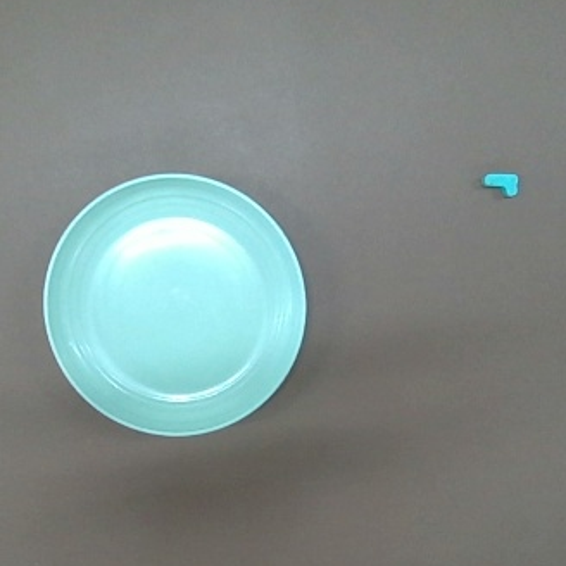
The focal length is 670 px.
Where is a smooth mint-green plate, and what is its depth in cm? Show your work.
Pixel: (175, 280)
Endpoints: (175, 175), (175, 435)
Size in the image = 435 - 175 = 260 px
True size ~ 19.6 cm
Depth = focal length * true size / size in the image = 670 * 19.6 / 260 = 50.5 cm
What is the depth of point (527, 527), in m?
0.558
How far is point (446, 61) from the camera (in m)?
0.491
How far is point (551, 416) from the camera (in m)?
0.540
